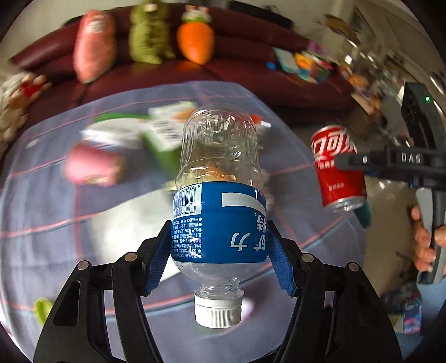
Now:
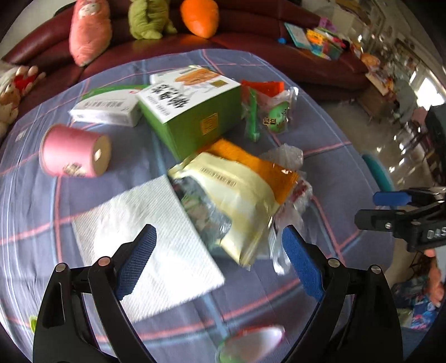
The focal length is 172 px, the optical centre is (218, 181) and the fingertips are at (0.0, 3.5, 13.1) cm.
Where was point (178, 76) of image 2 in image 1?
[175, 113]
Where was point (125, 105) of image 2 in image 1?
[134, 133]
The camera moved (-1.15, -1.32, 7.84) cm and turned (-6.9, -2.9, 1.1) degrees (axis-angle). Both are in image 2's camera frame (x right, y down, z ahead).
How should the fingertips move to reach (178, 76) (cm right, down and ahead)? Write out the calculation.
Match in image 1: (175, 113)
Lens distortion: too large to triangulate
Depth by eye ≈ 18.7 cm
Right of the camera ≈ -5.0 cm
Down from the camera ≈ -13.5 cm
Offset = (right, down, depth) - fingertips = (-5.0, -13.5, 18.7) - (0.0, 3.5, 13.1) = (-5.0, -17.0, 5.6) cm
Between the fingers? no
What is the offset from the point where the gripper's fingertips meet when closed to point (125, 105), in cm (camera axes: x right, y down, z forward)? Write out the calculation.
Match in image 1: (134, 133)
Lens distortion: too large to triangulate
Depth by eye ≈ 21.0 cm
Right of the camera ≈ -13.6 cm
Down from the camera ≈ -11.2 cm
Offset = (right, down, depth) - fingertips = (-13.6, -11.2, 21.0) - (0.0, 3.5, 13.1) = (-13.6, -14.7, 7.9) cm
Between the fingers? no
